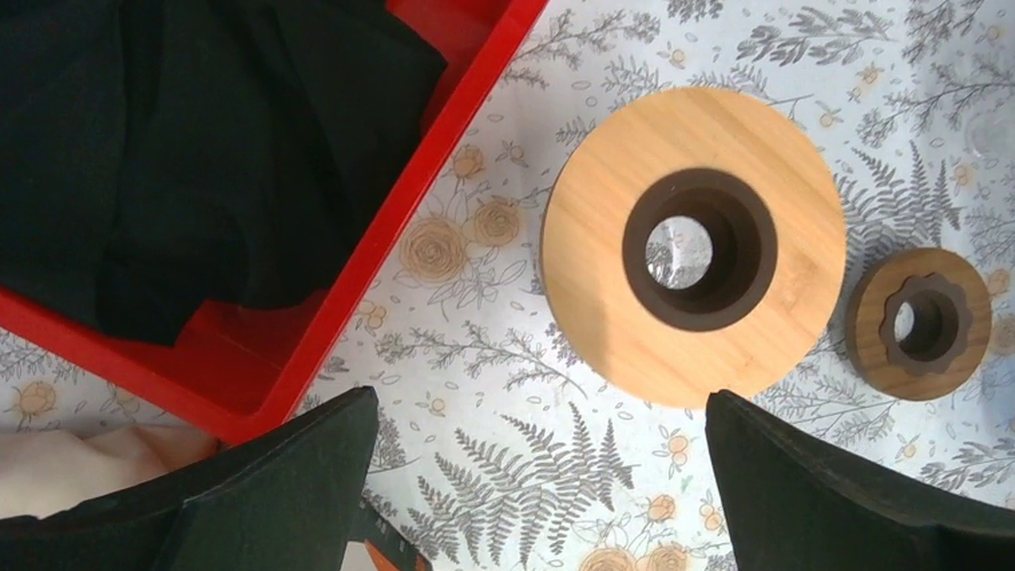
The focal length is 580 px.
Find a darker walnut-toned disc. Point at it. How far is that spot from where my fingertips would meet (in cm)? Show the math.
Where the fingertips would meet: pixel (542, 400), depth ≈ 14.9 cm
Darker walnut-toned disc: pixel (916, 368), depth ≈ 36.6 cm
Forward = object depth - fingertip depth = 36.6 - 14.9 = 21.7 cm
Right of the fingertips ≈ 23.7 cm
Down from the fingertips ≈ 0.8 cm
Total distance = √(forward² + right² + down²) = √(21.7² + 23.7² + 0.8²) = 32.1 cm
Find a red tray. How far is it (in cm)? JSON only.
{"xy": [228, 380], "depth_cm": 28.2}
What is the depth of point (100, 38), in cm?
24.8
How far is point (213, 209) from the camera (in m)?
0.251
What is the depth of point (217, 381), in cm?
27.6
